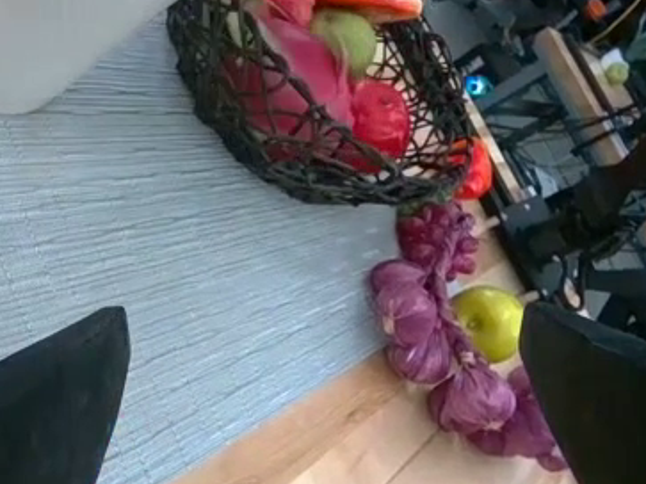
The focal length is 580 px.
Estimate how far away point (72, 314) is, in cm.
29.4
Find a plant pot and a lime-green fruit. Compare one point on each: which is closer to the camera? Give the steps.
Plant pot: at (20, 2), depth ~ 23.9 cm
Lime-green fruit: at (344, 29), depth ~ 50.2 cm
Compare the depths: 23.9 < 50.2
Closer: plant pot
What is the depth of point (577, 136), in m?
1.79
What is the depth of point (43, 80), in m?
0.29
